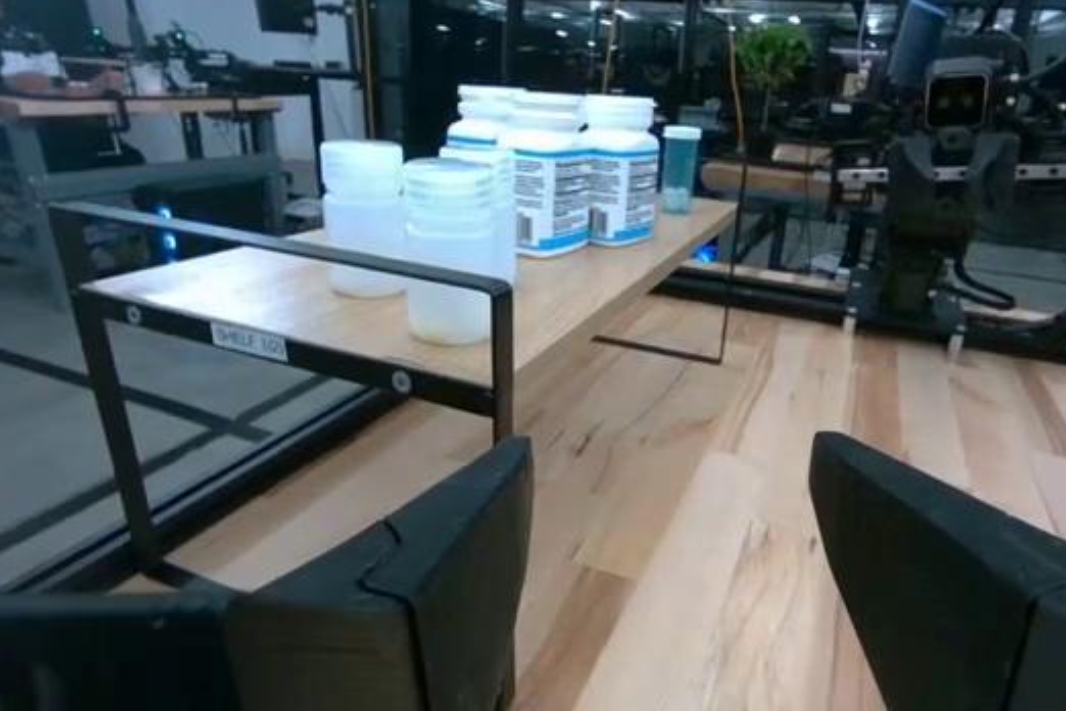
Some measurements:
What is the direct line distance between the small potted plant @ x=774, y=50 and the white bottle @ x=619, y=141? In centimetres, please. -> 230 cm
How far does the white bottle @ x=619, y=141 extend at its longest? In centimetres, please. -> 8 cm
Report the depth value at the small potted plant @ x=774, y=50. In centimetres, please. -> 237 cm
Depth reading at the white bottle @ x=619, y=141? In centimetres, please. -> 37 cm
